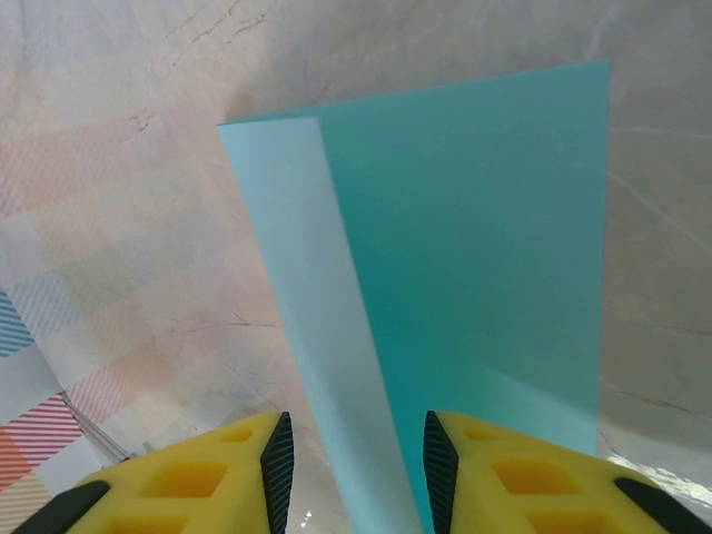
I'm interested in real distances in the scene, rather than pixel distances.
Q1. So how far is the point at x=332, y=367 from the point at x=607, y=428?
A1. They're about 3.2 inches apart.

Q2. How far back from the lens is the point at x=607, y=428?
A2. The depth is 3.5 inches.

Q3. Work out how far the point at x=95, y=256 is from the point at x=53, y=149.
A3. About 2.5 inches, straight-line.

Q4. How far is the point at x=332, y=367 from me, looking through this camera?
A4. That's 5.7 inches.

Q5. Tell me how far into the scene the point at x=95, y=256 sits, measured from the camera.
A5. It's about 9.9 inches away.

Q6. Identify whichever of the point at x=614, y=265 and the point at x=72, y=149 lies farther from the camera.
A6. It would be the point at x=72, y=149.

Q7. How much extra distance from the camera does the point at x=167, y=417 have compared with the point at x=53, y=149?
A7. Looks like 3.7 inches.

